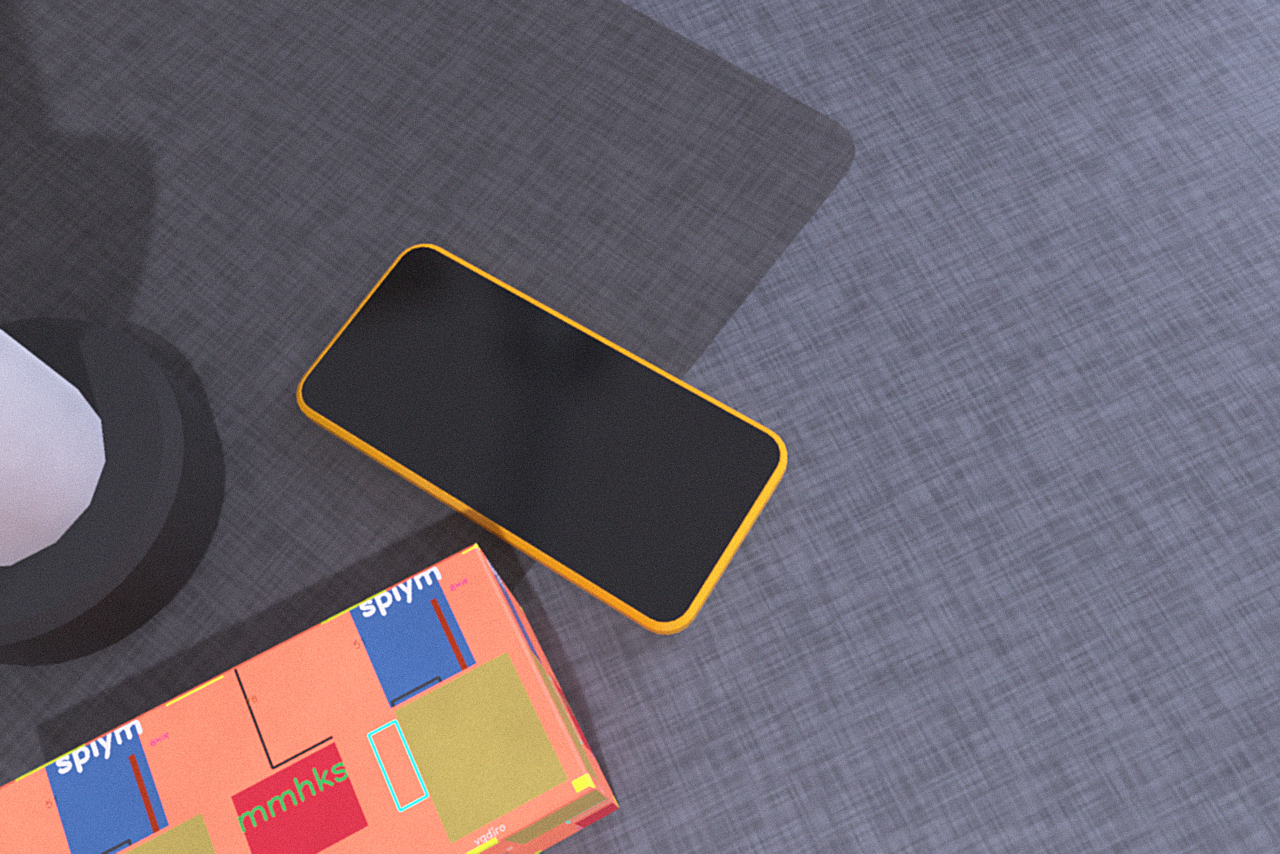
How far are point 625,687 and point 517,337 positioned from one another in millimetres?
111

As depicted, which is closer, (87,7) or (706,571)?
(706,571)

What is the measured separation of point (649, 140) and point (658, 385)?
9.5cm

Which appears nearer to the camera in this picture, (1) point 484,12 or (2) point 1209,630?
(2) point 1209,630

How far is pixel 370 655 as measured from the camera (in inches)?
10.14

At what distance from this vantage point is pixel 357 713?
0.253 meters

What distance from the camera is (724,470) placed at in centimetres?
33.3

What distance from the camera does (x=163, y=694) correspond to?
32.7cm

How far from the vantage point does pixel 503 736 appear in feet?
0.817

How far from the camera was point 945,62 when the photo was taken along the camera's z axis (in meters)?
0.392

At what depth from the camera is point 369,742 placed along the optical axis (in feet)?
0.822

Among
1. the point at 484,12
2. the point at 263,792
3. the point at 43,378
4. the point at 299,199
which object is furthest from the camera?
the point at 484,12

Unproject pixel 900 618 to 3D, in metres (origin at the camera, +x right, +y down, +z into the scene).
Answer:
(0.073, 0.054, 0.323)

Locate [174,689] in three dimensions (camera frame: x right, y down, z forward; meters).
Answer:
(-0.133, 0.075, 0.328)

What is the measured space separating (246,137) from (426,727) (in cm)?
24.0

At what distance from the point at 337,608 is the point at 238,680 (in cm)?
7.6

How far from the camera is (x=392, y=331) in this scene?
0.357m
